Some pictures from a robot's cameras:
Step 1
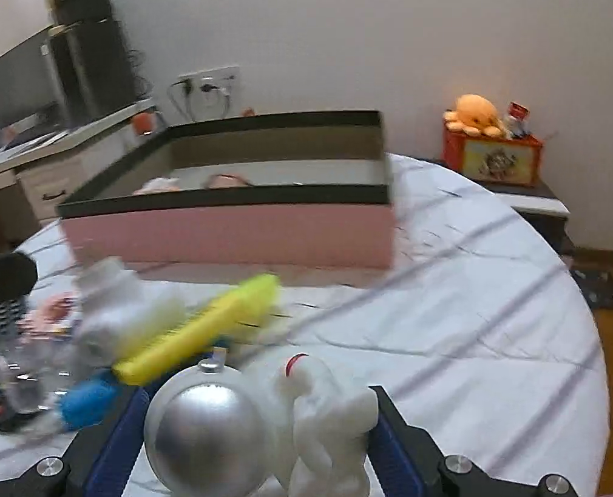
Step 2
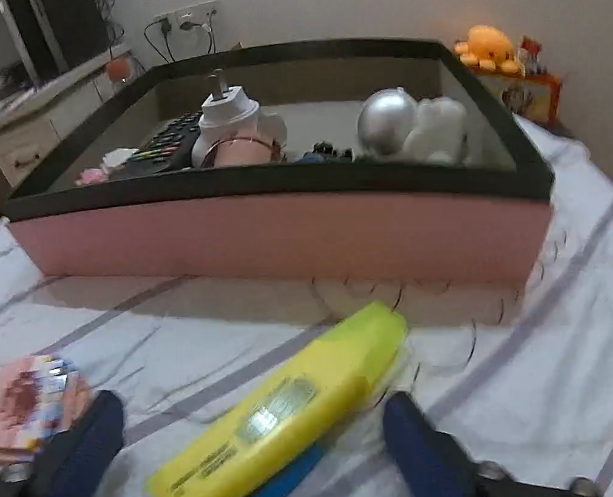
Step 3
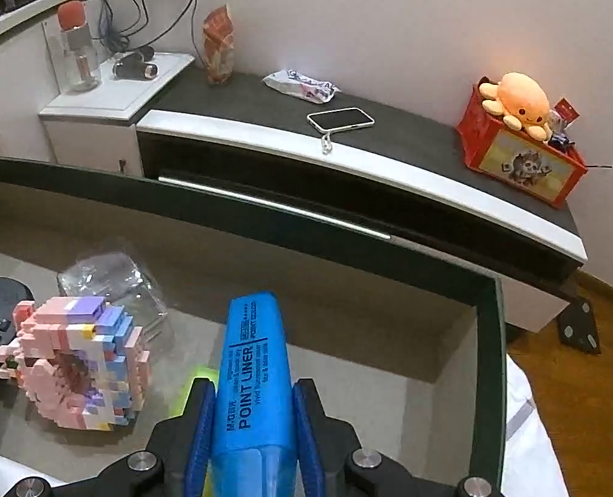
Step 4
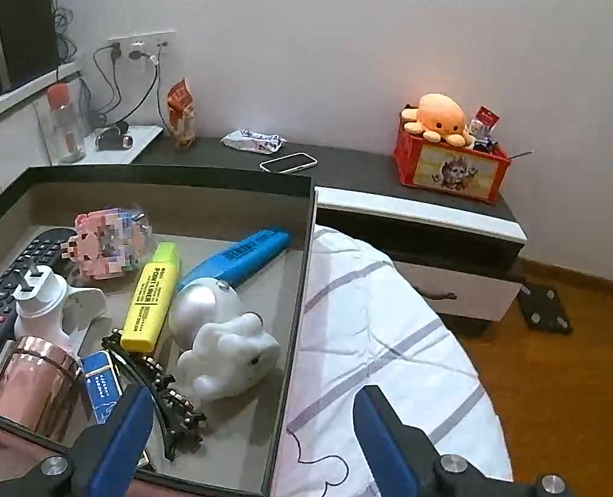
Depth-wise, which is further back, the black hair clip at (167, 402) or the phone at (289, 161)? the phone
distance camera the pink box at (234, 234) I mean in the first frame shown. about 0.261 m
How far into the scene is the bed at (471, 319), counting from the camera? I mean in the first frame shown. about 0.200 m
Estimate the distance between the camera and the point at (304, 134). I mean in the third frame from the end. about 0.274 m
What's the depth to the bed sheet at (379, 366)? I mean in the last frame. about 0.225 m
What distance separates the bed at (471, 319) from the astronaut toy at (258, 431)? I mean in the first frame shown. about 0.154 m
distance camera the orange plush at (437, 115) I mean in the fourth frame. about 0.950 m
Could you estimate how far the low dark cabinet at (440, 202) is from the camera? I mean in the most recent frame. about 1.031 m
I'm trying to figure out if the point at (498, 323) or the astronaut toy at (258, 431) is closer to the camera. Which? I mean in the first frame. the astronaut toy at (258, 431)
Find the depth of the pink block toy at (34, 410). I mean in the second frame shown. about 0.103 m
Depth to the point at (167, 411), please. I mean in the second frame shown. about 0.125 m
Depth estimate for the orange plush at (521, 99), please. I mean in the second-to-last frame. about 0.725 m
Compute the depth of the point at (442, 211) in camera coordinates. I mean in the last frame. about 0.998 m
